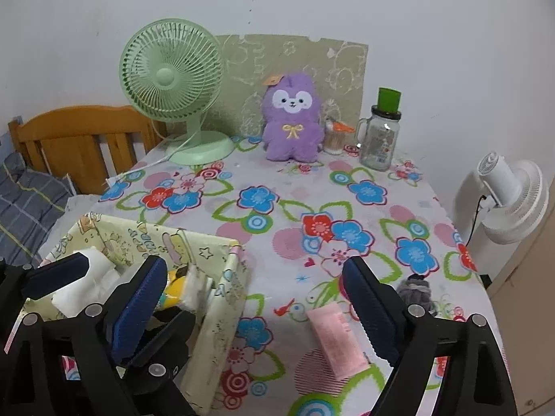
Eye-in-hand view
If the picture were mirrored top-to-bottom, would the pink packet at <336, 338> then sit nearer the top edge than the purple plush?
yes
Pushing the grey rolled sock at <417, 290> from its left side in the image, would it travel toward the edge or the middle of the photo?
the edge
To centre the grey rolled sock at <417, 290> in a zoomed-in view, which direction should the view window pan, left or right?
right
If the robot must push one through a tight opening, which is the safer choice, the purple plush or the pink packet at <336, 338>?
the pink packet
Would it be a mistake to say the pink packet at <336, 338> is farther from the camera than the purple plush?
yes
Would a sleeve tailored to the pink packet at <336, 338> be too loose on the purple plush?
no
